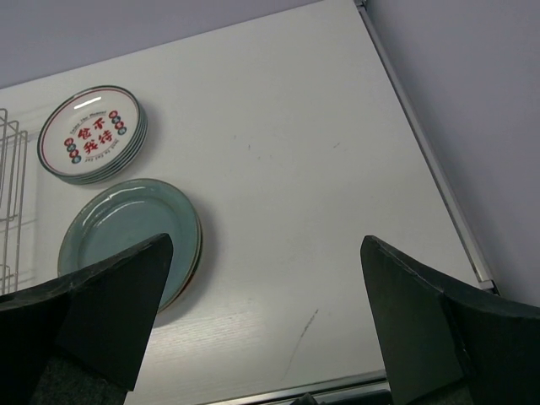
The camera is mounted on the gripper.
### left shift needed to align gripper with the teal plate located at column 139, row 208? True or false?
true

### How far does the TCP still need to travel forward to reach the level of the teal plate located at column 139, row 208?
About 24.6 centimetres, forward only.

